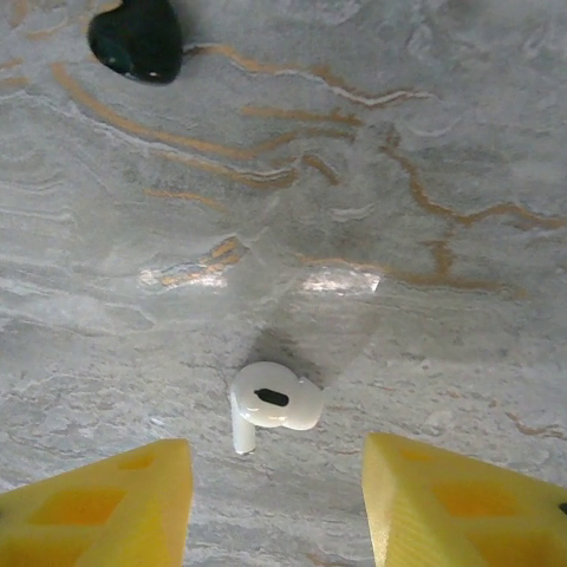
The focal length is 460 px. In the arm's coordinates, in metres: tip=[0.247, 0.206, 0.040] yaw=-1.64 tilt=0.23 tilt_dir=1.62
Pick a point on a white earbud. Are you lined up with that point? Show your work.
White earbud: pixel (268, 396)
Going straight down, the gripper lands at: (297, 388)
Offset right in the picture: about -0.007 m
Offset up in the picture: about -0.001 m
Picture right, in the arm's axes = (cos(yaw), sin(yaw)) = (cos(-1.64), sin(-1.64)) = (-0.069, -0.998)
Picture up, in the arm's axes = (-sin(yaw), cos(yaw)) = (0.998, -0.069)
Move = offset right * picture right + offset up * picture up = -0.007 * (-0.069, -0.998) + (-0.001) * (0.998, -0.069) = (-0.001, 0.007) m
Target = tip + move = (0.247, 0.206) + (-0.001, 0.007) = (0.246, 0.213) m
Distance to move = sqrt((-0.001)^2 + 0.007^2) = 0.007 m
Lined up (within 0.02 m)? 0.007 < 0.02, so yes
